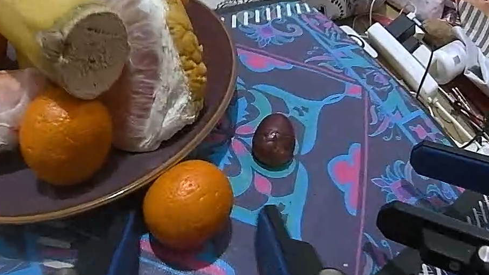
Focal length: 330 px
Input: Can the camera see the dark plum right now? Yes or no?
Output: Yes.
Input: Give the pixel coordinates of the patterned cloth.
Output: column 332, row 160
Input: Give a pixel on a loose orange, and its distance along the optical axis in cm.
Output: column 188, row 203, 10.6 centimetres
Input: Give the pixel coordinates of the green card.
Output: Not in this picture.
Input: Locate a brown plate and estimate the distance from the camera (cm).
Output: column 219, row 84, 15.2 centimetres
